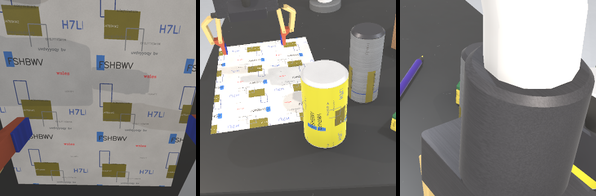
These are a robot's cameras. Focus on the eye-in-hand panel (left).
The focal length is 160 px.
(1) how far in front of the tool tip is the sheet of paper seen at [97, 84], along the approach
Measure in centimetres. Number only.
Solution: 6.1
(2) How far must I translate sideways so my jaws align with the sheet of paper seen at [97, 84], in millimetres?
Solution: left 12
